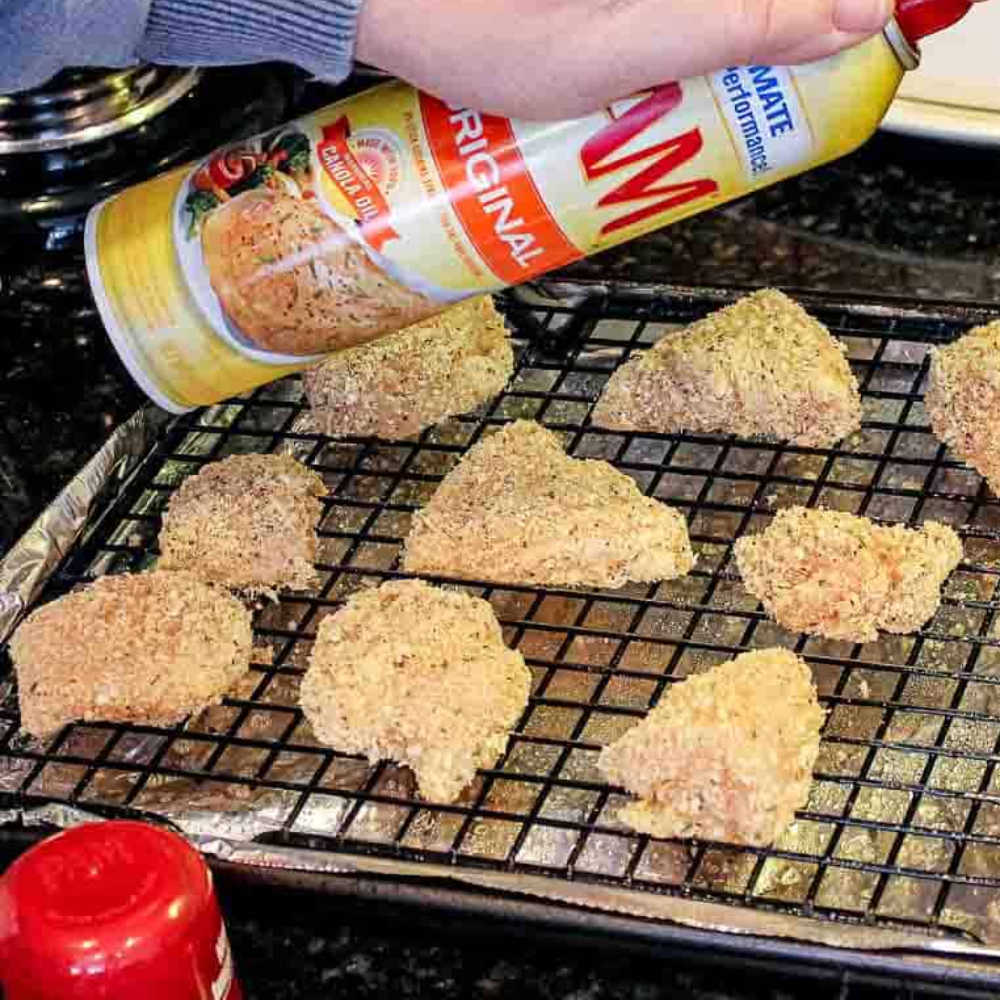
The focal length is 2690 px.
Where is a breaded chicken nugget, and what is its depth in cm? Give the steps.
Position in the image: (543, 519)
Edges: (420, 509), (685, 534)
Size in pixels = √((685 − 420)² + (534 − 509)²) = 266 px
Real size ≈ 6.3 cm
Distance = focal length × real size ÷ size in pixels = 2690 × 6.3 ÷ 266 = 63.7 cm
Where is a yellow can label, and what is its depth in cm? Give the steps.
Position in the image: (433, 209)
Edges: (100, 303), (899, 76)
Size in pixels = √((899 − 100)² + (303 − 76)²) = 831 px
Real size ≈ 18.6 cm
Distance = focal length × real size ÷ size in pixels = 2690 × 18.6 ÷ 831 = 60.2 cm
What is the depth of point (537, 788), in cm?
58.7
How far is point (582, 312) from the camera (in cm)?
71.0
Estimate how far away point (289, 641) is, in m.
0.625
